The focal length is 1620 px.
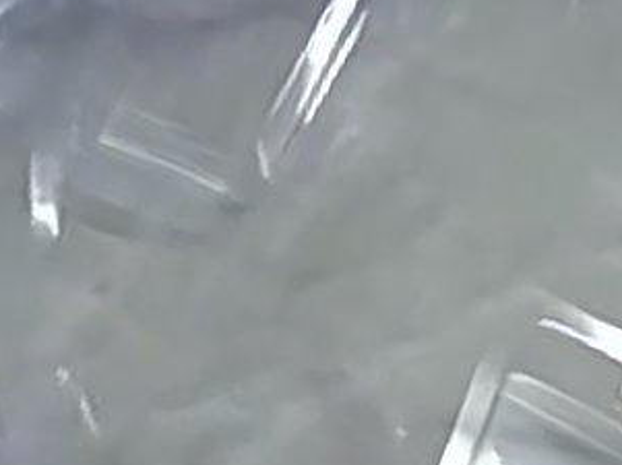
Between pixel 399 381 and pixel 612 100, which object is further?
pixel 612 100

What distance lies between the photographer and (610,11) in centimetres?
49.1

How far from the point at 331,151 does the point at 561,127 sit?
0.067m

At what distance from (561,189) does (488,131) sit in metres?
0.029

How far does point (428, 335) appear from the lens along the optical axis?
1.387ft

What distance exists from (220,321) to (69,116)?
9.4 cm

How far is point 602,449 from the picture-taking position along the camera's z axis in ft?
1.338

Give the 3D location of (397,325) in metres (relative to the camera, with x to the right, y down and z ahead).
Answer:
(0.023, 0.025, 0.427)

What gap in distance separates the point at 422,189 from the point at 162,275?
0.078m

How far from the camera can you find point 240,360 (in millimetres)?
423

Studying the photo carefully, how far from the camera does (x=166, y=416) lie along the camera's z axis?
41.4 cm

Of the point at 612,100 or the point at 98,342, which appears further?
the point at 612,100

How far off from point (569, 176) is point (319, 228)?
7.3 centimetres

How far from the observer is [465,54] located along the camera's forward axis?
48.3cm

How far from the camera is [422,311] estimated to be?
16.85 inches

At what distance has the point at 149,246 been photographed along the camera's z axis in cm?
44.3

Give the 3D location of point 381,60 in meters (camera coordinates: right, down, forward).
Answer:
(0.021, -0.050, 0.478)

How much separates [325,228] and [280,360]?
4.4 cm

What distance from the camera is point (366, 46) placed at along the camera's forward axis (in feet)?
1.572

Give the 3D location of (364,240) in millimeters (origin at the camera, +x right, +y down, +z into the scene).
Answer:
(15, 2, 445)
